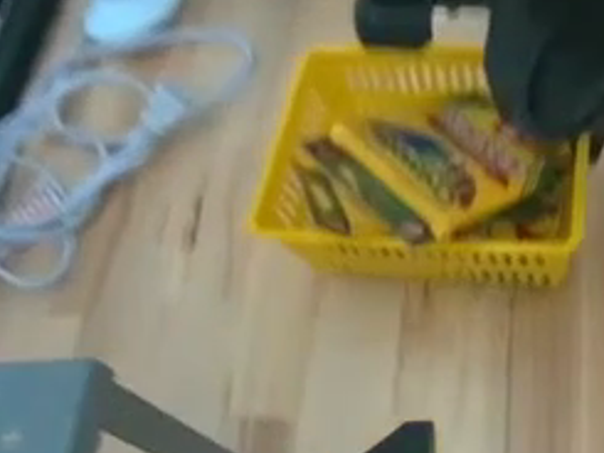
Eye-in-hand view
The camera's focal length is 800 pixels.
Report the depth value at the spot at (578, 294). 36.2 centimetres.
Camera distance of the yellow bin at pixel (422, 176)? 36.6 centimetres.
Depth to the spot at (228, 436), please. 38.9 centimetres.
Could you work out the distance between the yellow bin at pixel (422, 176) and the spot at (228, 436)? 15.4 centimetres.
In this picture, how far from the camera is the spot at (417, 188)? 36.2 centimetres.
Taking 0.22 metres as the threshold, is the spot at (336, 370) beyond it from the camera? Yes.
